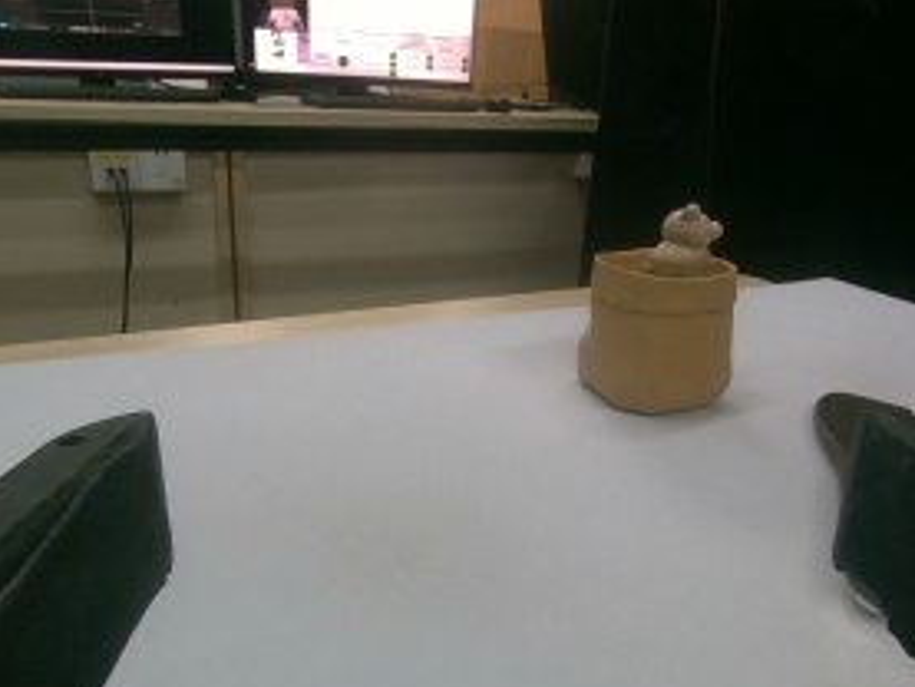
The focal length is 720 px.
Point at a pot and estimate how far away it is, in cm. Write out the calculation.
Position in the image: (662, 328)
Edge pixels: (590, 327), (732, 335)
Apparent size = √((732 - 590)² + (335 - 327)²) = 142 px
True size ≈ 7.5 cm
Depth = focal length · true size / apparent size = 720 · 7.5 / 142 = 38.0 cm
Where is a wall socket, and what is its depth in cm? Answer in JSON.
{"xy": [133, 166], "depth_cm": 133.2}
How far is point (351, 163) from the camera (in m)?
1.529
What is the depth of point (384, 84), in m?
1.816
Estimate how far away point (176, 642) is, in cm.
22.4
